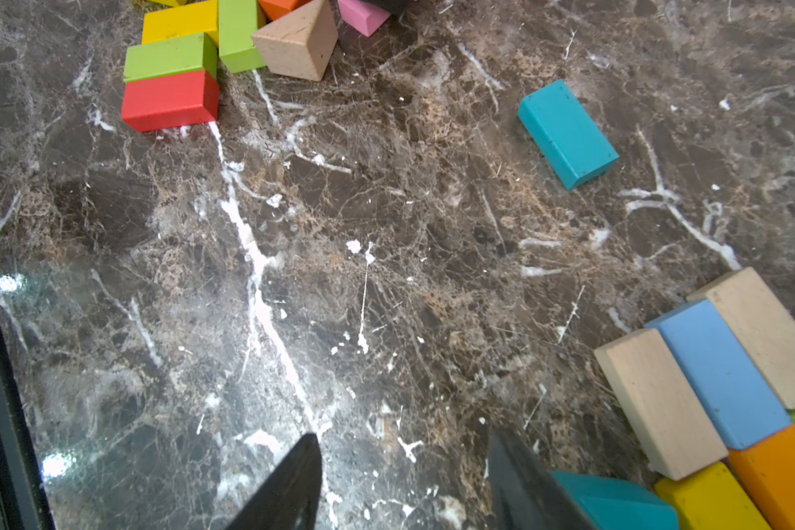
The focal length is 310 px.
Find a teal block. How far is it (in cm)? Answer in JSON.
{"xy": [578, 150], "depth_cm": 18.3}
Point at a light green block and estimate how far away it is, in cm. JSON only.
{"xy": [183, 54], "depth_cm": 22.1}
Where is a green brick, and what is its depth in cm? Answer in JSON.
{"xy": [241, 18], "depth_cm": 22.4}
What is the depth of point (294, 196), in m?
0.206
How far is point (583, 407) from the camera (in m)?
0.164
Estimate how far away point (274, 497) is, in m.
0.067
